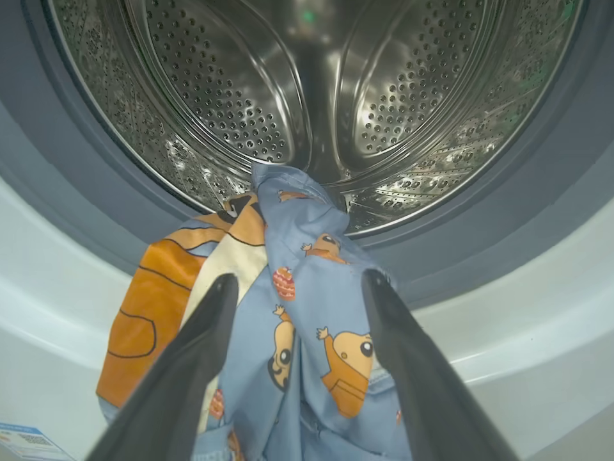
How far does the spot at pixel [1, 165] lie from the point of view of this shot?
12.4 cm

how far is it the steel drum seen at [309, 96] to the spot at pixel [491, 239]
30.3 cm

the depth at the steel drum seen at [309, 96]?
39.1 cm

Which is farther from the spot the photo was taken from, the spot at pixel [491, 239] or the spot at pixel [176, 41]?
The spot at pixel [176, 41]

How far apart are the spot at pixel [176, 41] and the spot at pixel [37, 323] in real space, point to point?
33.5 cm

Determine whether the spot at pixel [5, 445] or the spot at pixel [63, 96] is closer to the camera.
The spot at pixel [63, 96]

